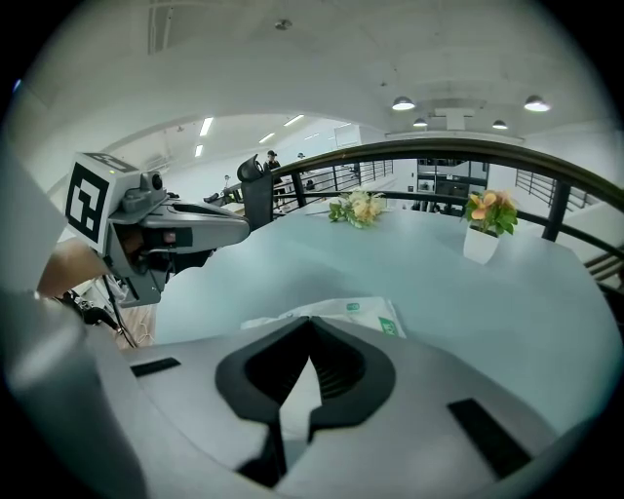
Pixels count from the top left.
i need the depth for the surface at x=208, y=298
Answer in m.
0.268 metres.
Let me check the distance from the surface at x=215, y=292 to the surface at x=425, y=326. Answer in m.
0.384 metres.
In this photo, does the surface at x=359, y=113 lie less than 7 metres from the point the shot was taken from? True or false?
True.
the depth at the surface at x=425, y=326? Answer in m.
0.149 metres.
